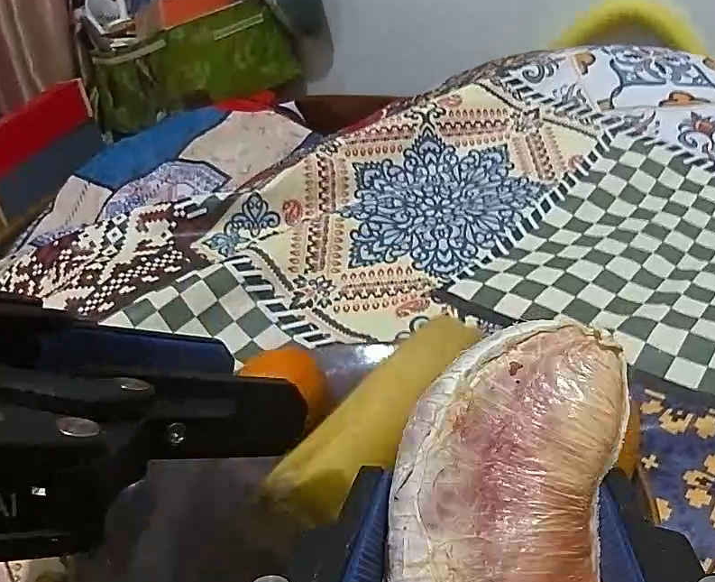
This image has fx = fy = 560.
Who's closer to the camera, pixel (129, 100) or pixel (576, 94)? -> Pixel (576, 94).
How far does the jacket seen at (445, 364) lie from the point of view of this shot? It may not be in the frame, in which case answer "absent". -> absent
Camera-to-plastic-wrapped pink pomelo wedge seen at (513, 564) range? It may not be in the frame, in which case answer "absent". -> 9.3 cm.
